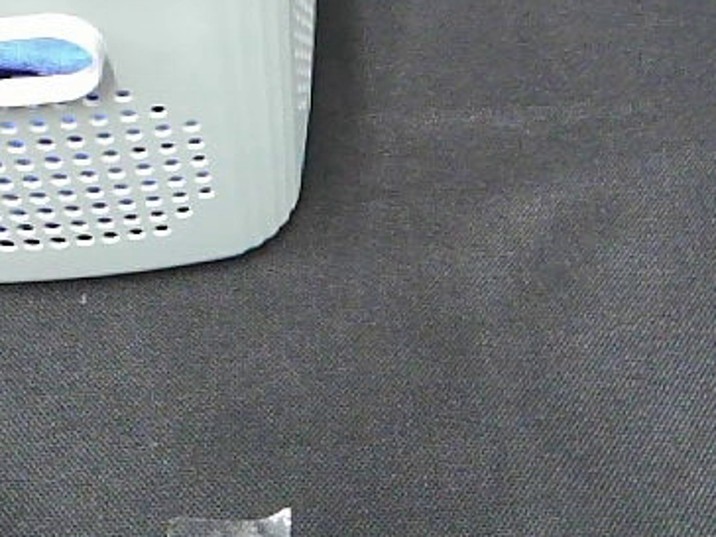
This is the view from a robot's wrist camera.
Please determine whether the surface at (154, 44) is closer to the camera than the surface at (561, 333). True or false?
true
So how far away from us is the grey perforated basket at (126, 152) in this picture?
approximately 35.0 cm
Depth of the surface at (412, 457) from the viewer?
approximately 37.9 cm
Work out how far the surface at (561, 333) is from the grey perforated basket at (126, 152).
approximately 19.0 cm
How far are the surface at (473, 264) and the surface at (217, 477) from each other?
approximately 14.0 cm
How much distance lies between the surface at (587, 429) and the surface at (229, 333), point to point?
approximately 14.8 cm
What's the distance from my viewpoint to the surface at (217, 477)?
approximately 37.6 cm
